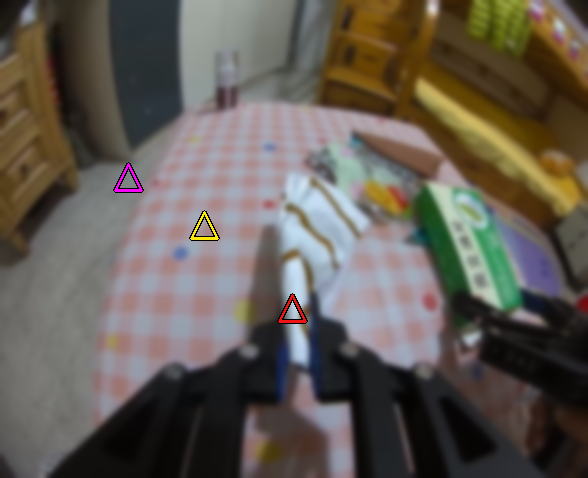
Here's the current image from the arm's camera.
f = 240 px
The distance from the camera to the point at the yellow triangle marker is 18.7 centimetres.
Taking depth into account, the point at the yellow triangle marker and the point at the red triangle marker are 12.6 centimetres apart.
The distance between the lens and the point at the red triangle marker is 9.1 centimetres.
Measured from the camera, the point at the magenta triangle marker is 82.4 centimetres away.
